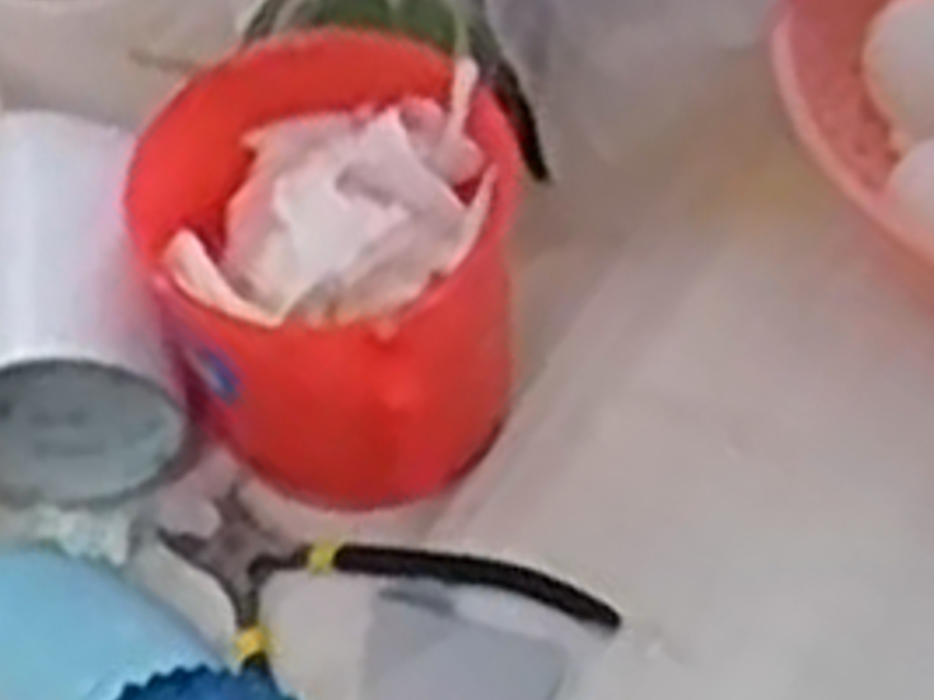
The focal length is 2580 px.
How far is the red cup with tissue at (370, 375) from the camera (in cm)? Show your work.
Endpoints: (321, 31), (321, 509)
Physical size ≈ 15.4 cm
Apparent size = 509 - 31 = 478 px
Depth = focal length × physical size / apparent size = 2580 × 15.4 / 478 = 83.1 cm
